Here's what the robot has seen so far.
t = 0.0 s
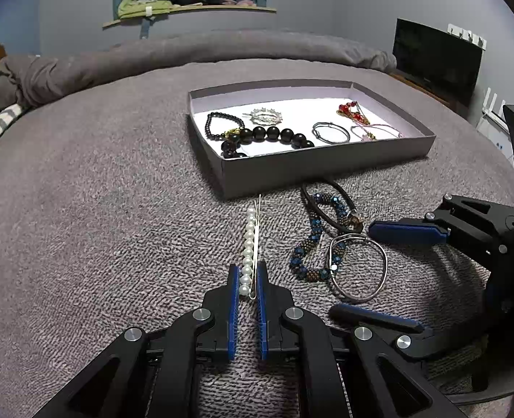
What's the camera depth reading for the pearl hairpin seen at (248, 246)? Approx. 137 mm
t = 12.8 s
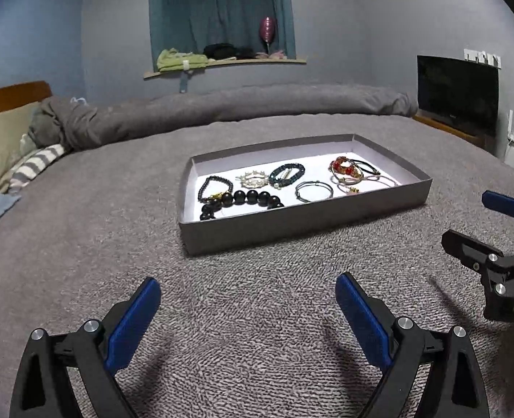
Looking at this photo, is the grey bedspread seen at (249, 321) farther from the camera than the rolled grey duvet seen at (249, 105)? No
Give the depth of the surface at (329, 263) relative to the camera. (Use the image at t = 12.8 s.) Approx. 173 mm
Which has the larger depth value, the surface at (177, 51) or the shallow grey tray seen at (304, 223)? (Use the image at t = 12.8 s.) The surface at (177, 51)
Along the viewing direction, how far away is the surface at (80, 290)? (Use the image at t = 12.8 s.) Approx. 152 mm
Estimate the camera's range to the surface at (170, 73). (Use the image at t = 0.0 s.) Approx. 489 mm
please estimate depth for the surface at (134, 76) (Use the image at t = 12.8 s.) Approx. 1642 mm
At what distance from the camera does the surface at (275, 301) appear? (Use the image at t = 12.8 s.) Approx. 148 mm
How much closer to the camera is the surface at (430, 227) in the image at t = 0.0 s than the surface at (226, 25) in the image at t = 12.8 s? 1897 mm
